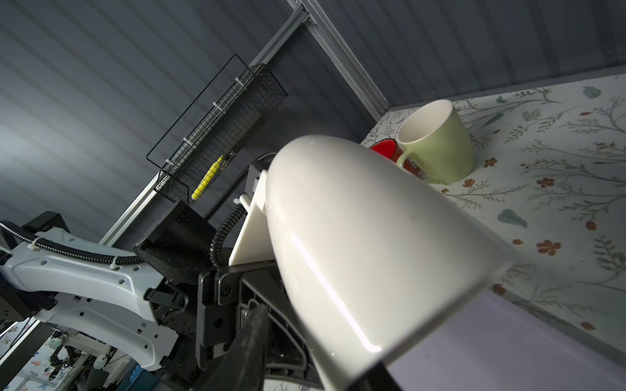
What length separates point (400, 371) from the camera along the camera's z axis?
243 millimetres

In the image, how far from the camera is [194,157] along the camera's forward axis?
0.64 meters

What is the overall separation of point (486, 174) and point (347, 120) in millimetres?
495

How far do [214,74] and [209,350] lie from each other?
25.21 inches

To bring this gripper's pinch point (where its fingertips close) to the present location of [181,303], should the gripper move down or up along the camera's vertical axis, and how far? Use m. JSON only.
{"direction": "down", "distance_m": 0.069}

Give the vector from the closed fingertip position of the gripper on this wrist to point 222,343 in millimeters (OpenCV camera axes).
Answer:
(-59, 58, 71)

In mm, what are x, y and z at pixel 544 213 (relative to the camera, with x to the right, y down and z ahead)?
(265, 24, 239)

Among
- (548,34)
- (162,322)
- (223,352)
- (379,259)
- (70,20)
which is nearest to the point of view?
(379,259)

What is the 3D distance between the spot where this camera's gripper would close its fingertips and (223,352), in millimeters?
113

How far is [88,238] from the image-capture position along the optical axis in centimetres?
62.1

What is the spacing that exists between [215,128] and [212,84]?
11.5cm

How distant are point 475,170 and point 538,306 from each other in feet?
0.62

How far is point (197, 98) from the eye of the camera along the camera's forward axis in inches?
24.21

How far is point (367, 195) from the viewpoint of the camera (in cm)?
7.6

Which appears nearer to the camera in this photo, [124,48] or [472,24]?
[472,24]

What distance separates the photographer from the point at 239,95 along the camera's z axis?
623 mm

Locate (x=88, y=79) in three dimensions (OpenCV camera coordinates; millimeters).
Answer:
(-534, -263, 548)

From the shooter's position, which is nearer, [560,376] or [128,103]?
[560,376]

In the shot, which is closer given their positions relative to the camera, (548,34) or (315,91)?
(548,34)

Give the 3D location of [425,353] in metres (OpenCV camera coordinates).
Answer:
(0.134, 0.165, 0.237)

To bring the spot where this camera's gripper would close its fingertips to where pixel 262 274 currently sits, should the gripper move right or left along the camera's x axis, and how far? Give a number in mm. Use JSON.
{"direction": "left", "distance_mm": 29}

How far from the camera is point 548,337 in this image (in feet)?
0.60

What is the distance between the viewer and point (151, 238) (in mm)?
198

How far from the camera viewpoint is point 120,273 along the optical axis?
0.26 m

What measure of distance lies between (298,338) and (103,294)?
285 mm

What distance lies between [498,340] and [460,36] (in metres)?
0.47

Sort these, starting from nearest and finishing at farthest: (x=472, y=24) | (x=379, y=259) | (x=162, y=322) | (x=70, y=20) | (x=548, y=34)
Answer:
(x=379, y=259), (x=162, y=322), (x=548, y=34), (x=472, y=24), (x=70, y=20)
